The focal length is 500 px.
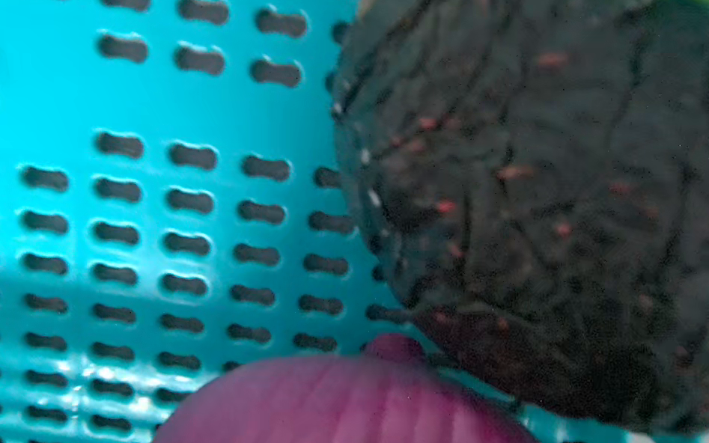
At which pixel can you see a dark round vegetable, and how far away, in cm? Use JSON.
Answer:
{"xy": [596, 185], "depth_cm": 5.3}

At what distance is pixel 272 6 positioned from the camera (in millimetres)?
96

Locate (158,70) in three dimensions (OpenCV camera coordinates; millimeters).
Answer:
(-39, -28, 99)

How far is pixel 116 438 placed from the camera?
12.3cm

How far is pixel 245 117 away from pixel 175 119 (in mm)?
14

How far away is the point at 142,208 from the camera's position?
107mm

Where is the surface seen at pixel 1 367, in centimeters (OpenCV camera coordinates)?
(-8.1, 3.1, 11.7)

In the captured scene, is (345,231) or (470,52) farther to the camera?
(345,231)

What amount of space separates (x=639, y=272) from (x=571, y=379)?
0.050 ft

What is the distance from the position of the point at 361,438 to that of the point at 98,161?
0.248 feet

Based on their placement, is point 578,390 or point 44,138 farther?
point 44,138

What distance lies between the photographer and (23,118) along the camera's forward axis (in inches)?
4.00

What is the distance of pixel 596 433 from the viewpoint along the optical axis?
0.113m

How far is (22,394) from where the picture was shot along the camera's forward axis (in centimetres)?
11.9

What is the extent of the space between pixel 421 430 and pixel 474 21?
50 millimetres

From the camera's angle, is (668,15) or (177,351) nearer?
(668,15)

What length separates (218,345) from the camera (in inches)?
4.57

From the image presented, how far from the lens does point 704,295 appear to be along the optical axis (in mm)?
54
